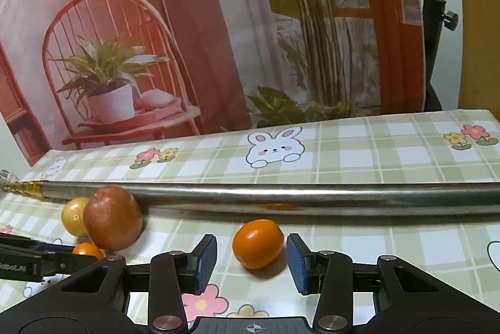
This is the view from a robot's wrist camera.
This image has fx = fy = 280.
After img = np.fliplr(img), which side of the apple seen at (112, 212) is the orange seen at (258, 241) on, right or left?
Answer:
left
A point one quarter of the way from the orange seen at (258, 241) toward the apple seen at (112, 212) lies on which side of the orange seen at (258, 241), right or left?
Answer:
left
